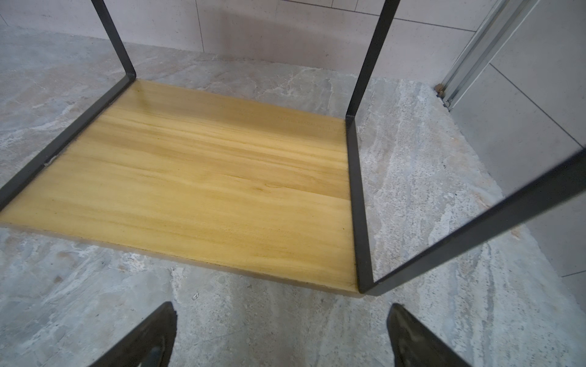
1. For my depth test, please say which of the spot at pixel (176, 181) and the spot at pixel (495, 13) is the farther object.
spot at pixel (495, 13)
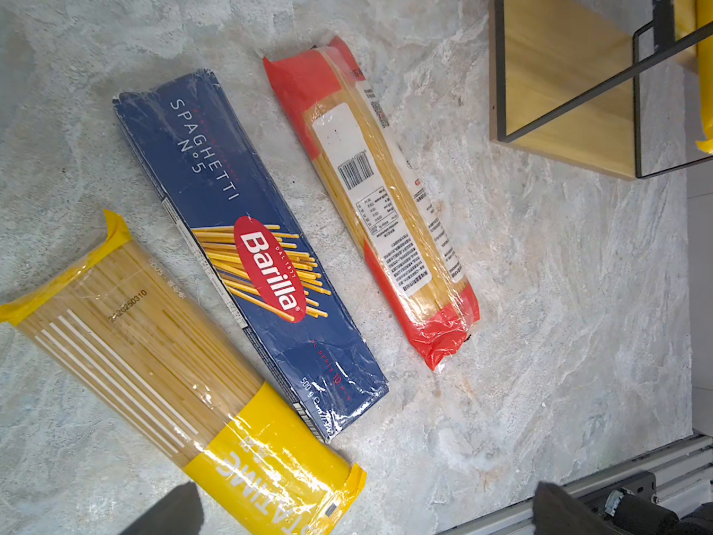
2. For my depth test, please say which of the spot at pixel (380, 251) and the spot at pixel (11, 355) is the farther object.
spot at pixel (380, 251)
